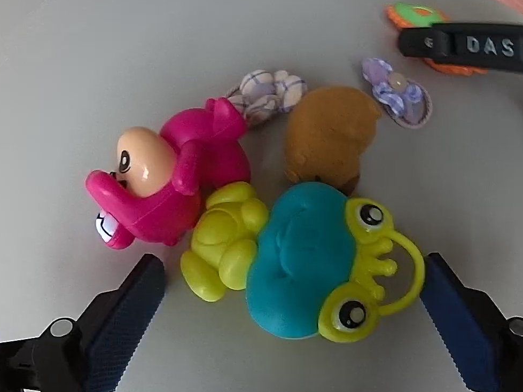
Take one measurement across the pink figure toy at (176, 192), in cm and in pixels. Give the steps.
Actual span ≈ 3.4 cm
Edge pixels: (155, 133), (190, 228)
Span in pixels = √((190 − 155)² + (228 − 133)²) = 101 px
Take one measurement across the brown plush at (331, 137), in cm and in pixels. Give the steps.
Actual span ≈ 3.2 cm
Edge pixels: (288, 124), (366, 148)
Span in pixels = √((366 − 288)² + (148 − 124)²) = 82 px
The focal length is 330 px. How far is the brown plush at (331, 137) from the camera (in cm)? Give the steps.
Distance from the camera = focal length × actual span ÷ span in pixels = 330 × 3.2 ÷ 82 = 12.9 cm
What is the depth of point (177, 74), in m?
0.166
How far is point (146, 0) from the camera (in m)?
0.207
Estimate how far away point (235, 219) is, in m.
0.106
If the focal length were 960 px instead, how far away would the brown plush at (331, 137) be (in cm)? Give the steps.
Distance from the camera = focal length × actual span ÷ span in pixels = 960 × 3.2 ÷ 82 = 37.5 cm
